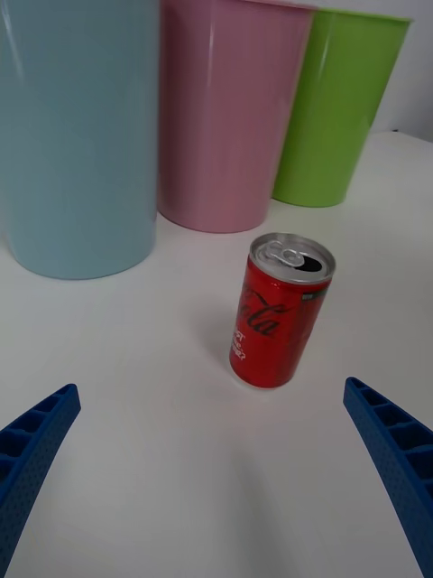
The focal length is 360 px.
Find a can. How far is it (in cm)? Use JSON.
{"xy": [280, 312], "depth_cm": 21.1}
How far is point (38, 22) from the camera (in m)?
0.211
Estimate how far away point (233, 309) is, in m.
0.329
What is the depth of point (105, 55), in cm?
23.6
